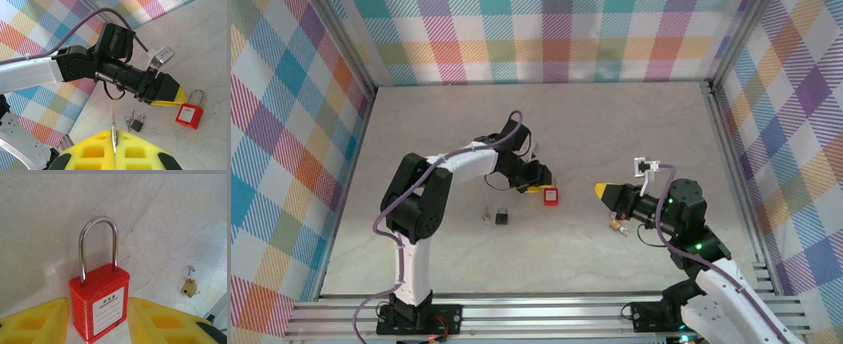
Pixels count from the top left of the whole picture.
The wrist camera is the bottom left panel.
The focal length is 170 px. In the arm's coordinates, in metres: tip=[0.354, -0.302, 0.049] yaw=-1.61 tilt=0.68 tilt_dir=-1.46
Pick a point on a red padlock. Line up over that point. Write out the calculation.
Red padlock: pixel (101, 306)
Going straight down, the gripper lands at: (88, 297)
Error right in the picture: about 0.008 m
Error up in the picture: about -0.011 m
Picture right, in the arm's axes = (cos(yaw), sin(yaw)) = (cos(-1.61), sin(-1.61)) = (-0.039, -0.999)
Picture up, in the arm's axes = (-sin(yaw), cos(yaw)) = (0.999, -0.039)
Move = error right * picture right + error up * picture up = 0.008 * (-0.039, -0.999) + (-0.011) * (0.999, -0.039) = (-0.011, -0.008) m
Goal = tip + move = (0.354, -0.302) + (-0.011, -0.008) = (0.343, -0.310) m
Distance to move = sqrt((-0.011)^2 + (-0.008)^2) = 0.014 m
Lined up to begin with (within 0.02 m)? 0.014 < 0.02, so yes
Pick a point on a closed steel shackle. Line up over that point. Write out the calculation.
Closed steel shackle: pixel (98, 242)
Going straight down, the gripper lands at: (88, 297)
Error right in the picture: about 0.022 m
Error up in the picture: about 0.025 m
Picture right, in the arm's axes = (cos(yaw), sin(yaw)) = (cos(-1.61), sin(-1.61)) = (-0.039, -0.999)
Picture up, in the arm's axes = (-sin(yaw), cos(yaw)) = (0.999, -0.039)
Move = error right * picture right + error up * picture up = 0.022 * (-0.039, -0.999) + 0.025 * (0.999, -0.039) = (0.024, -0.023) m
Goal = tip + move = (0.354, -0.302) + (0.024, -0.023) = (0.378, -0.325) m
Distance to move = sqrt(0.024^2 + (-0.023)^2) = 0.033 m
Lined up to begin with (within 0.02 m)? 0.033 >= 0.02, so no
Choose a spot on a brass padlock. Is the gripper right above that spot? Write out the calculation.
Brass padlock: pixel (189, 286)
Going straight down, the gripper lands at: (88, 297)
Error right in the picture: about 0.189 m
Error up in the picture: about -0.082 m, ignoring height (the point only appears above the landing spot because of the viewpoint)
Picture right, in the arm's axes = (cos(yaw), sin(yaw)) = (cos(-1.61), sin(-1.61)) = (-0.039, -0.999)
Picture up, in the arm's axes = (-sin(yaw), cos(yaw)) = (0.999, -0.039)
Move = error right * picture right + error up * picture up = 0.189 * (-0.039, -0.999) + (-0.082) * (0.999, -0.039) = (-0.089, -0.186) m
Goal = tip + move = (0.354, -0.302) + (-0.089, -0.186) = (0.265, -0.488) m
Distance to move = sqrt((-0.089)^2 + (-0.186)^2) = 0.206 m
Lined up (within 0.02 m)? 0.206 >= 0.02, so no
